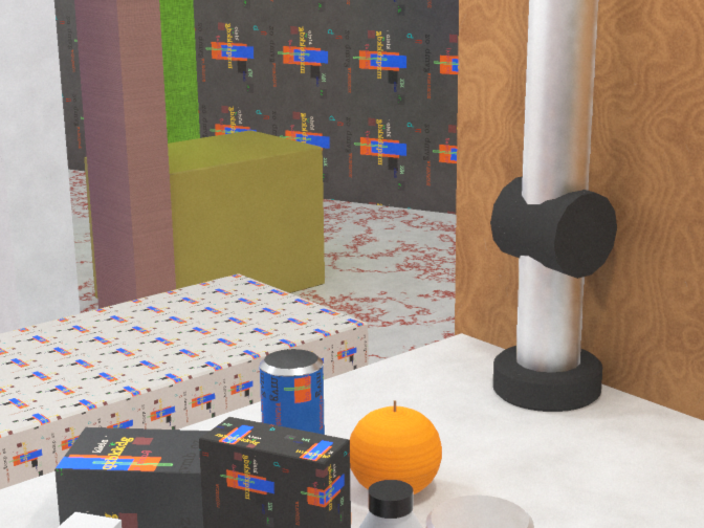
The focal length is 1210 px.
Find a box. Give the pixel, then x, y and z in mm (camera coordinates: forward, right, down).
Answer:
(133, 477), at (985, -176, 172)

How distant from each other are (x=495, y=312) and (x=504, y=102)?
245 mm

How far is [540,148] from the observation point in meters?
1.173

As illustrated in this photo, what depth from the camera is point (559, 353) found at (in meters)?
1.229

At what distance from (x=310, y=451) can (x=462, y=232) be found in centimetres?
68.8

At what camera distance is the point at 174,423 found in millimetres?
2037

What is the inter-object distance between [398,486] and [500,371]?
1.496 ft

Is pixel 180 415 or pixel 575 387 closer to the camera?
pixel 575 387

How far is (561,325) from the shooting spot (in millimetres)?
1220

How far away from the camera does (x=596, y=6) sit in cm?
114.4

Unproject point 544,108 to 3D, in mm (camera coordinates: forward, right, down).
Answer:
(1160, 185, -149)

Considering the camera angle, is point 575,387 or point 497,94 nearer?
point 575,387

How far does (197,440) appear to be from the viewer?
1035 mm

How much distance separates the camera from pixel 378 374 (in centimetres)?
132.7

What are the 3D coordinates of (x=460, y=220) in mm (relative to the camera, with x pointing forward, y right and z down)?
(1407, 126, -51)

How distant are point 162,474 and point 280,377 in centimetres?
12.1

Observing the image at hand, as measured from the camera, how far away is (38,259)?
2488 millimetres
